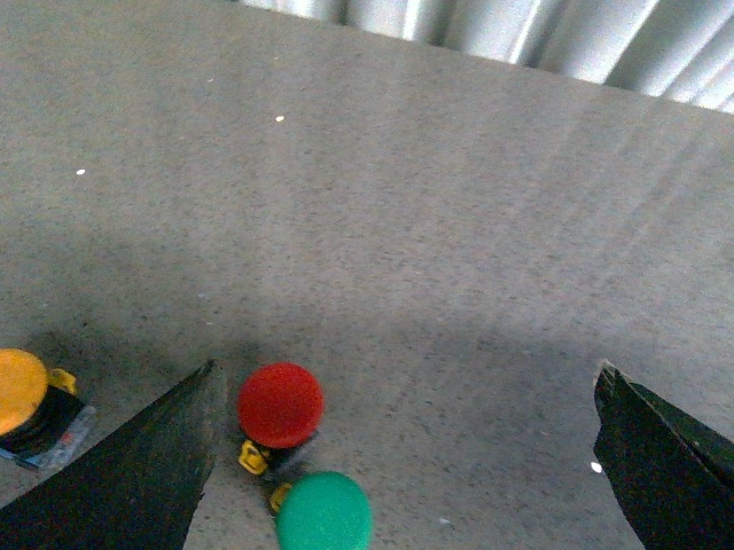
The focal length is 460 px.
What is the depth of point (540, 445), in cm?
27.9
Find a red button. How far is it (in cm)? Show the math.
Location: (280, 403)
Edges: (236, 405), (323, 405)
Size in pixels = 323 − 236 = 87 px
Physical size ≈ 3.7 cm
Distance = focal length × physical size / size in pixels = 460 × 3.7 / 87 = 19.6 cm
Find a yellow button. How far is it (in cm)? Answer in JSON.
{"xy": [22, 390], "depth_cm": 18.3}
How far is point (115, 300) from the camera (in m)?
0.287
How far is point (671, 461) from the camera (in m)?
0.077
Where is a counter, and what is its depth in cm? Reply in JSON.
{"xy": [460, 206], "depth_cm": 39.3}
